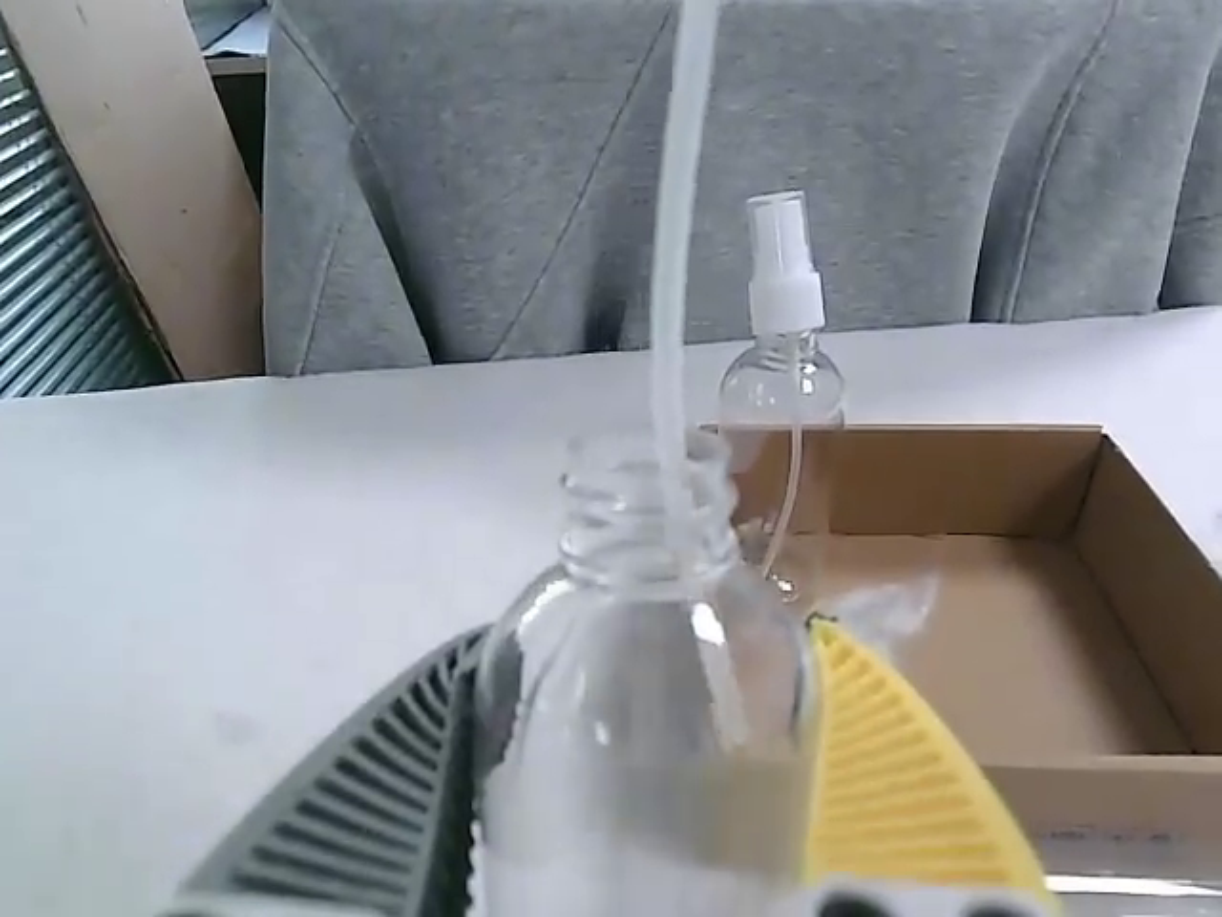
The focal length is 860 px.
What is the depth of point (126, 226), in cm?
107.3
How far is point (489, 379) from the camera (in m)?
0.468
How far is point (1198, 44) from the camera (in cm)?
43.0
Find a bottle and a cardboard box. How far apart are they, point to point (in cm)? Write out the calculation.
Bottle: at (783, 386), depth ~ 28.6 cm
Cardboard box: at (1066, 650), depth ~ 30.5 cm
Offset across the image ~ 13.8 cm
Depth offset = 30.5 - 28.6 = 1.9 cm
Distance = sqrt(offset across the image**2 + depth offset**2) = sqrt(13.8**2 + 1.9**2) = 13.9 cm
